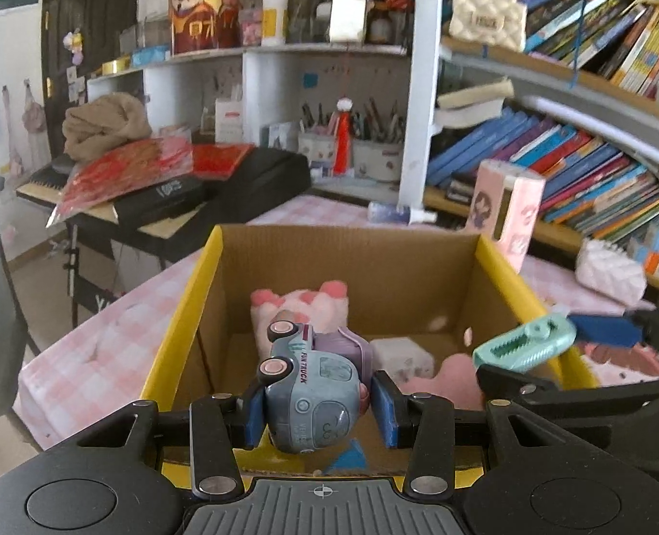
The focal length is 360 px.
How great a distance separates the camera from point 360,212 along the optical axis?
25.22 inches

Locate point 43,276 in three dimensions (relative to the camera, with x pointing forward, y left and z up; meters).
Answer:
(1.683, 1.730, -0.019)

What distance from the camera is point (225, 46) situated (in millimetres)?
740

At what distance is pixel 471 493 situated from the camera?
52mm

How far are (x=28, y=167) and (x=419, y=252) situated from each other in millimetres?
2483

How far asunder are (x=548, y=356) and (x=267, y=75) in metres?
0.846

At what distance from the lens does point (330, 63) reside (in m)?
0.855

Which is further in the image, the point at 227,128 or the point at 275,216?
the point at 227,128

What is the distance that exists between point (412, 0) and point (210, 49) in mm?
488

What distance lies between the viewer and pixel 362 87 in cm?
84.2

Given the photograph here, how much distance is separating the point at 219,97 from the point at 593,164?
1059mm

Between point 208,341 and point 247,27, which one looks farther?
point 247,27

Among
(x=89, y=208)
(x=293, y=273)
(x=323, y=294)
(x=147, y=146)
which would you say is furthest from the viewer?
(x=147, y=146)

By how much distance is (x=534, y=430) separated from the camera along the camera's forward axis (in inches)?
2.92

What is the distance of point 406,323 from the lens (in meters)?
0.350

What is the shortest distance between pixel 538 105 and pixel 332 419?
0.595m

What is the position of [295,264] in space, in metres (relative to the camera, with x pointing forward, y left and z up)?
(0.310, 0.029, 0.002)

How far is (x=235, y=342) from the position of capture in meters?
0.331

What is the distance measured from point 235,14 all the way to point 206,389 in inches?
34.03

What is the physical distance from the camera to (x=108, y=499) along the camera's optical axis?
0.046 meters

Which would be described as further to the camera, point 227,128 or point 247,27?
point 227,128

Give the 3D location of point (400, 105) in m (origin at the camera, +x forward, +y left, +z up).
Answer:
(0.795, -0.169, 0.390)

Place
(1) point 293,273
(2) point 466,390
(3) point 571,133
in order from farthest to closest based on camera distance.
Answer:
(3) point 571,133 → (1) point 293,273 → (2) point 466,390
